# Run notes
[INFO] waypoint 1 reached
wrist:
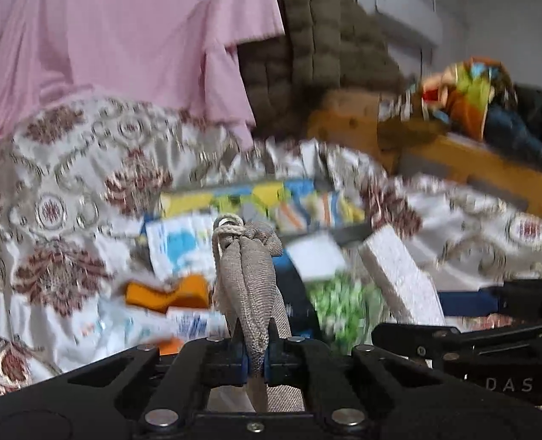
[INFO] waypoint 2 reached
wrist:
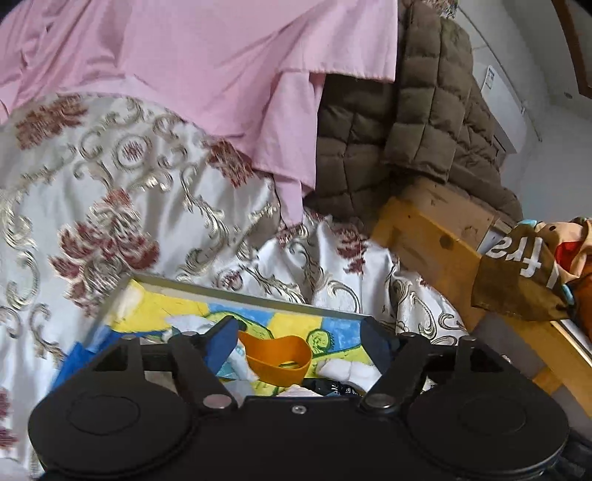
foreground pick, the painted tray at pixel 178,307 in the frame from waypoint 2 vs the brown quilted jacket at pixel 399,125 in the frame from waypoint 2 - the painted tray
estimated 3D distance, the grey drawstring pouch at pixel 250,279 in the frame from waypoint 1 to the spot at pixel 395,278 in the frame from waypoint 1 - 8.8 centimeters
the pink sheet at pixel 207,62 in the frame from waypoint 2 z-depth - 61.7 centimeters
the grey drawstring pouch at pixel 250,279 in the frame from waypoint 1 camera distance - 13.8 centimeters
